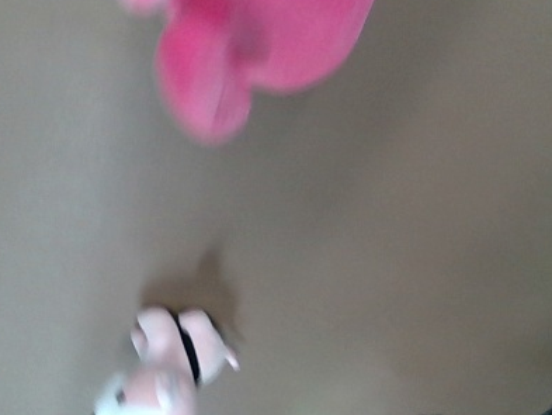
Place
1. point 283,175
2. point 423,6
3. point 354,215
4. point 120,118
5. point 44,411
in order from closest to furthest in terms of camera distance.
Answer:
point 423,6
point 120,118
point 283,175
point 354,215
point 44,411

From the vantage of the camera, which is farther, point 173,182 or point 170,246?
point 170,246

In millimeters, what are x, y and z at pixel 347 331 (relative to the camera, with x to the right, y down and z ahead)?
(100, 172, 744)

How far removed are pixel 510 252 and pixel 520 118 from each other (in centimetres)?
19.6

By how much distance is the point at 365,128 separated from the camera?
52.5 centimetres

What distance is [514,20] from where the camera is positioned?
45.5 cm

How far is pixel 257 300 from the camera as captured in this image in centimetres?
69.3

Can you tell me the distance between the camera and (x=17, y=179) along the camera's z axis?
21.77 inches

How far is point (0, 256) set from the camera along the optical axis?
2.052 ft

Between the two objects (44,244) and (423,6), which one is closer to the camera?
(423,6)

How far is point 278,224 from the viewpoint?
1.989 feet

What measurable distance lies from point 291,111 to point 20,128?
0.825ft

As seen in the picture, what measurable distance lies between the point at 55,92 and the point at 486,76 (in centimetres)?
38.6

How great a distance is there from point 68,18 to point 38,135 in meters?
0.12

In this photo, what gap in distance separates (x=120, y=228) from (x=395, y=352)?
1.423ft

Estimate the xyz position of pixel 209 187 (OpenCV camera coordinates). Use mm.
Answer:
(-68, -20, 567)

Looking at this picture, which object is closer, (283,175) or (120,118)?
(120,118)

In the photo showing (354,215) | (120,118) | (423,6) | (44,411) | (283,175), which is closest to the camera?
(423,6)

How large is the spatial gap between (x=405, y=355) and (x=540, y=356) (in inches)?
8.48

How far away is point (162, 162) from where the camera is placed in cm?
54.5

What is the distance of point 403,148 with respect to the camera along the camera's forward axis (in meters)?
0.54

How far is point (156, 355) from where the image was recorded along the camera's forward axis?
635 mm

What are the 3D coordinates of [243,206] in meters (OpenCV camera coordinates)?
(-0.034, -0.001, 0.587)
